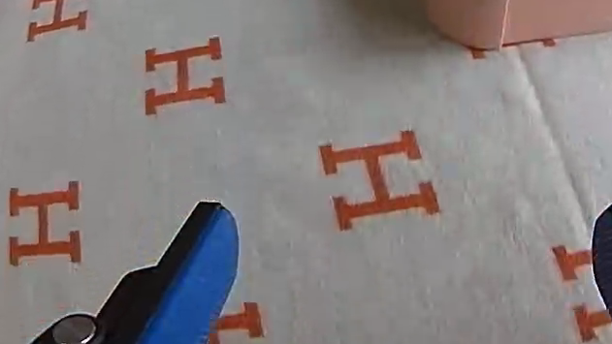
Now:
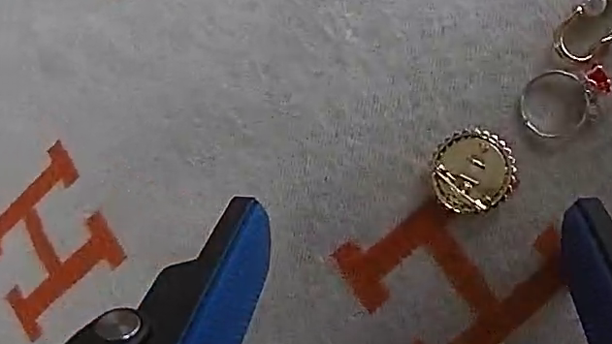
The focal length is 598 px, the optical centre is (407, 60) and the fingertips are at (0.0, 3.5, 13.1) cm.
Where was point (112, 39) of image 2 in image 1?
[323, 262]
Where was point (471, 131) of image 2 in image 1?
out of view
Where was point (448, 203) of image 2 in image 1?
out of view
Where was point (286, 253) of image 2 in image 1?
out of view
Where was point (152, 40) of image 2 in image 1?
[350, 282]
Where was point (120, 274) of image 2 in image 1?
out of view
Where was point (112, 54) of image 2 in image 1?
[319, 274]
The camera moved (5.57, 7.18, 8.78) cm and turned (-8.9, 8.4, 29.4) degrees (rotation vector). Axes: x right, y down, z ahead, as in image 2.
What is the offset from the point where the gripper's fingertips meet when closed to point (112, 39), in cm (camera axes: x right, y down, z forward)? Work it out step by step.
In image 1: (323, 262)
Lens distortion: too large to triangulate
Estimated depth ≈ 16.7 cm
Right of the camera ≈ -9.0 cm
Down from the camera ≈ -0.7 cm
Offset = (right, down, depth) − fingertips = (-9.0, -0.7, 16.7) − (0.0, 3.5, 13.1) = (-9.0, -4.2, 3.6) cm
If I closed now, would that point be between the fingertips? no
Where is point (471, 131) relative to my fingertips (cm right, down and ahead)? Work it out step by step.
In image 1: out of view, so can't triangulate
Estimated depth ≈ 13.7 cm
Right of the camera = (x − centre x) × depth ÷ focal length = (471 − 407) × 13.7 ÷ 598 = 1.5 cm
Down from the camera = (y − centre y) × depth ÷ focal length = (131 − 60) × 13.7 ÷ 598 = 1.6 cm
Offset = (right, down, depth) − fingertips = (1.5, 1.6, 13.7) − (0.0, 3.5, 13.1) = (1.5, -1.9, 0.6) cm
If I closed now, would that point be between the fingertips? maybe
